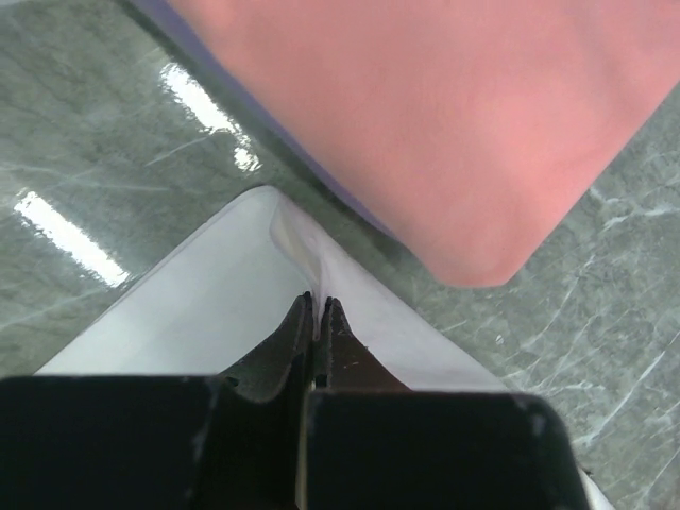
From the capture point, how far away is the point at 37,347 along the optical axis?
0.663 feet

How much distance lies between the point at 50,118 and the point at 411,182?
0.527 ft

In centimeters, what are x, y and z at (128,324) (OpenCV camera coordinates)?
(-10.8, 3.4, 21.2)

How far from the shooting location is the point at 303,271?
0.23 metres

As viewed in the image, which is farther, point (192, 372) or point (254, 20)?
point (192, 372)

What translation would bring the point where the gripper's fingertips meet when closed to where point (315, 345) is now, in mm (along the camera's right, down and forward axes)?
(0, 4, -45)

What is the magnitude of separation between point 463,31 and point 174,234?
15.8 centimetres

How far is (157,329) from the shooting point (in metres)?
0.22

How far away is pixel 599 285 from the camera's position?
30.5 centimetres

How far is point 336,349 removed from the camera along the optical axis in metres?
0.10

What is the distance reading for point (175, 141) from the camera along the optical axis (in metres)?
0.20

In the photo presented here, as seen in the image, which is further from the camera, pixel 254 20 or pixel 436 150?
pixel 436 150

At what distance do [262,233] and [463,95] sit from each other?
11.9cm

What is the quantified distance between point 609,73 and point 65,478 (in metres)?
0.22

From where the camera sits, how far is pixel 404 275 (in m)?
0.25

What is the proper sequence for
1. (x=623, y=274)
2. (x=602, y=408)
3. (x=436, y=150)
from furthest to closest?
(x=602, y=408), (x=623, y=274), (x=436, y=150)

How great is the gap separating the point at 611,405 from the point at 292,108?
0.36 m

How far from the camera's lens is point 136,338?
0.21m

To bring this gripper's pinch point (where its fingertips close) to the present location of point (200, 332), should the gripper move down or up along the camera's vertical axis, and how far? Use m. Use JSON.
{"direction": "down", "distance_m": 0.022}

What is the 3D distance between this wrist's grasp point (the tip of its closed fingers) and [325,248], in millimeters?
74

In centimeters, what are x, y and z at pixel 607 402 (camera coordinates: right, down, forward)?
(22.2, 11.9, 33.9)

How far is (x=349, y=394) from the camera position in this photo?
0.03 metres

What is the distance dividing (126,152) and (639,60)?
0.23 metres

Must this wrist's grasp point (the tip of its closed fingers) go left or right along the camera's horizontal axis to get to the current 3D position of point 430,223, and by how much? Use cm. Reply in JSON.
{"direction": "right", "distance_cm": 4.5}

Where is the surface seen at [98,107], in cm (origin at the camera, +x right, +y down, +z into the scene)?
(-10.9, -6.8, 18.6)

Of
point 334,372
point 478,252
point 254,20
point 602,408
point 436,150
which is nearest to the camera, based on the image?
point 334,372
